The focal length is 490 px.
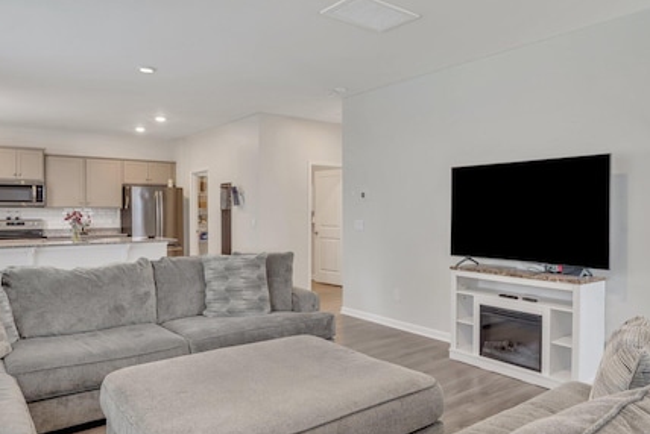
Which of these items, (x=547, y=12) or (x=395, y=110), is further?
(x=395, y=110)

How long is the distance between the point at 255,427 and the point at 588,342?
2507 millimetres

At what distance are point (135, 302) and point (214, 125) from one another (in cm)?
483

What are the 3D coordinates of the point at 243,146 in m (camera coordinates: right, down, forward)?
(-1.16, -1.04, 7.36)

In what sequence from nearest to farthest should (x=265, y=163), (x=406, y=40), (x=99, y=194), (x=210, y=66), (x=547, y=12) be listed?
(x=547, y=12)
(x=406, y=40)
(x=210, y=66)
(x=265, y=163)
(x=99, y=194)

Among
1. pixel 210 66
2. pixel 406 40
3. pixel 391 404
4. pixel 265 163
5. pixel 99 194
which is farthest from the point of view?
pixel 99 194

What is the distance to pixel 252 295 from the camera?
3.94 metres

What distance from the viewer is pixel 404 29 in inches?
144

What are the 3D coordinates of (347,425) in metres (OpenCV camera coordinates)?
(0.10, 0.85, 1.99)

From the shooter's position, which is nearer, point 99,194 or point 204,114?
point 204,114

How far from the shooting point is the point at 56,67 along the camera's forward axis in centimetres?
497

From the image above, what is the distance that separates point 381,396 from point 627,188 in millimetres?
2395

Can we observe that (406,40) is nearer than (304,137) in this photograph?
Yes

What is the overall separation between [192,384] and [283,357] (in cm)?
52

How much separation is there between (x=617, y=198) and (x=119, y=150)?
27.5 feet

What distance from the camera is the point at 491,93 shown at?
419cm

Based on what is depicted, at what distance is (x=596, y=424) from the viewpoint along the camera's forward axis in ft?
2.47

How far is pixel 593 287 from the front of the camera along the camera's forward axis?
10.7ft

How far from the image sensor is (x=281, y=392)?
2.16 meters

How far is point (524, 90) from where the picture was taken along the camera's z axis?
3.92 meters

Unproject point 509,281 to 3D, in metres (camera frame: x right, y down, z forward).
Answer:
(1.44, 0.50, 3.67)

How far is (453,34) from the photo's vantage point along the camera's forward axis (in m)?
3.70

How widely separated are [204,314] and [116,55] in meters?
2.43
